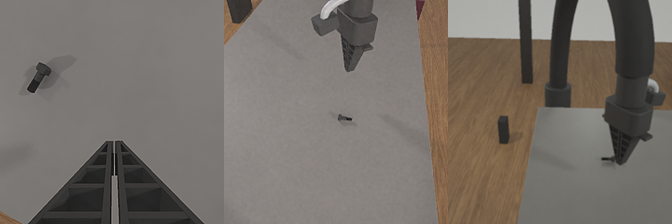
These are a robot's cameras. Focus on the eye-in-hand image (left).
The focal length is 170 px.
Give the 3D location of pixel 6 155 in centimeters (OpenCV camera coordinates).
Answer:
(-12.4, 5.1, 19.5)

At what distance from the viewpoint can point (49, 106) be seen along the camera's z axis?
0.585ft

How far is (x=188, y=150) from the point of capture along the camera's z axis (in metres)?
0.189

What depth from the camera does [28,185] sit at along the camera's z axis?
0.205m

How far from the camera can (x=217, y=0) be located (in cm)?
15.1

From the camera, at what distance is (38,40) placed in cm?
16.2

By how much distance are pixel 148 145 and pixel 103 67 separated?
0.097 metres

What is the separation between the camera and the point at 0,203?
0.212 meters

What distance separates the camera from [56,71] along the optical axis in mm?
169

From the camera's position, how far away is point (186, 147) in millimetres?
188

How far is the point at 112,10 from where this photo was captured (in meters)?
0.154

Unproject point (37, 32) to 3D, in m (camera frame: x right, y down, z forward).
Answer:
(-0.071, -0.076, 0.160)

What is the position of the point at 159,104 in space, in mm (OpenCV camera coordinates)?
(49, -8, 176)
